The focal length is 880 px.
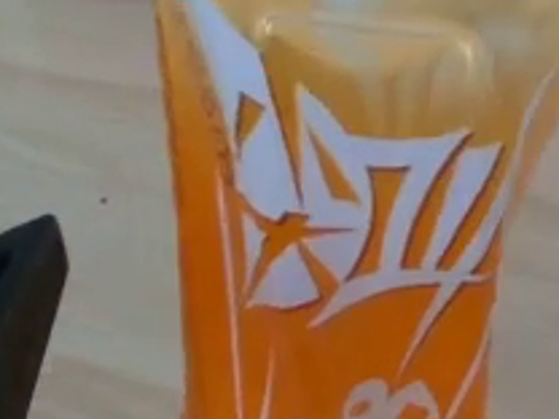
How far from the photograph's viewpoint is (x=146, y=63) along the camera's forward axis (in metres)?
0.437

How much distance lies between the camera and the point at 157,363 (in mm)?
281

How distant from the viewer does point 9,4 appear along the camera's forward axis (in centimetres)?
48.3

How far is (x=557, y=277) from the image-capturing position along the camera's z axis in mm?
318

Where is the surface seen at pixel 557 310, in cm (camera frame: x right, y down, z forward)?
(9.8, 3.6, 30.4)

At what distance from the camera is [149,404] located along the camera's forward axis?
0.879 feet

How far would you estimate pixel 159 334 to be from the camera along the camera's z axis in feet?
0.954

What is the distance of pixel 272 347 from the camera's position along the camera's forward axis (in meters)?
0.145

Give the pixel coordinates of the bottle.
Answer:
(366,224)

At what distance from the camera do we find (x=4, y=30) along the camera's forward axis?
460 millimetres

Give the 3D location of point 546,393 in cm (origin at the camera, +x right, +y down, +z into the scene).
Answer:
(8.5, 5.9, 27.3)
